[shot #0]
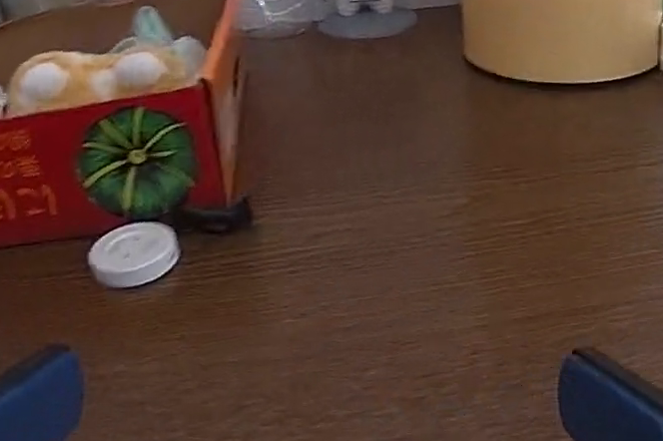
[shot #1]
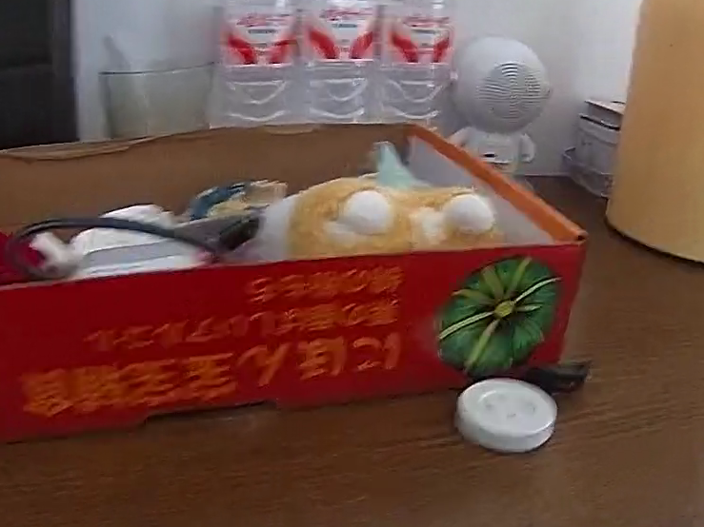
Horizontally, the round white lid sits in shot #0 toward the left.
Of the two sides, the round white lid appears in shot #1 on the right.
